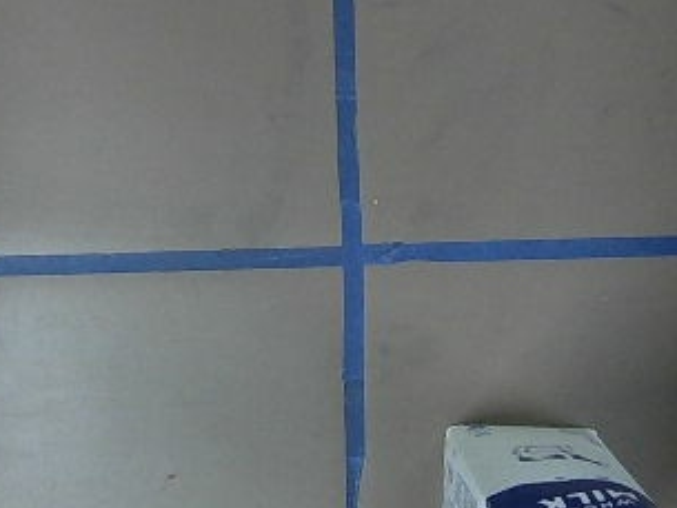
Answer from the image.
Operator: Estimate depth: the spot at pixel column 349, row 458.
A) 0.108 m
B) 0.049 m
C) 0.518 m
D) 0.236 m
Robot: C
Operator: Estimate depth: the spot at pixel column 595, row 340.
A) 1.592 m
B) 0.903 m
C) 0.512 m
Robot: C
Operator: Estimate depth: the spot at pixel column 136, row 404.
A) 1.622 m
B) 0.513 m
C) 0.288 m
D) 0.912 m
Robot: B
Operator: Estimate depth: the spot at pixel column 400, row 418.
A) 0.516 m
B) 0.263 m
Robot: A
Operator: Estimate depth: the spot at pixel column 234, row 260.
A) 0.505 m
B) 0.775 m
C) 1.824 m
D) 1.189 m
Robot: A
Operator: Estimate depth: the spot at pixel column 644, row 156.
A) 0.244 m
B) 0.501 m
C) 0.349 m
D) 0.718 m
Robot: B
